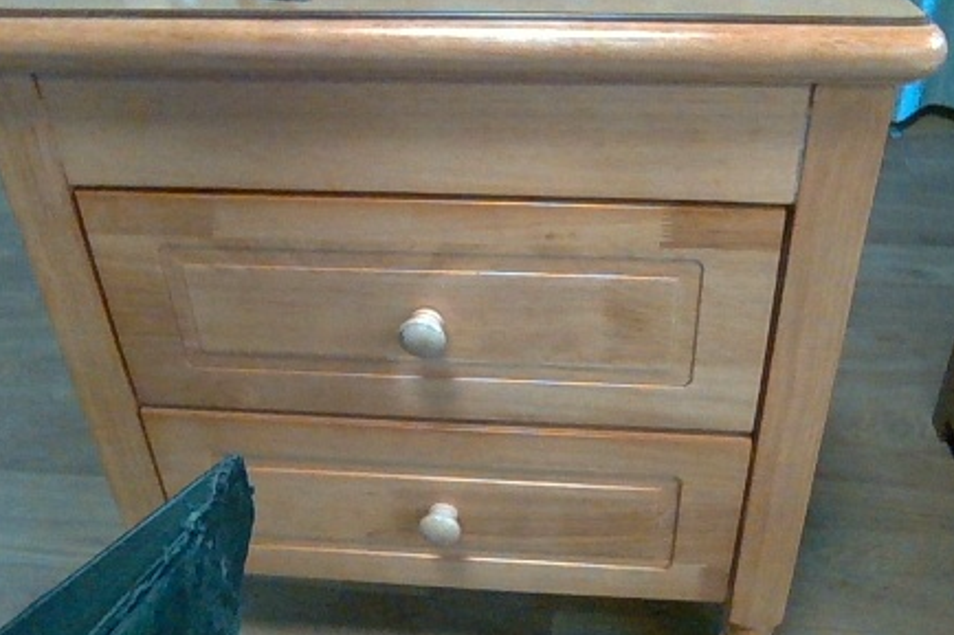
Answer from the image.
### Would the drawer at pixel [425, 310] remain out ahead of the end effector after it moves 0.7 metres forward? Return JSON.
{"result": false}

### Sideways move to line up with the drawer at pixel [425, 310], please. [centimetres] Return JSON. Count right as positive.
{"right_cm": -6.3}

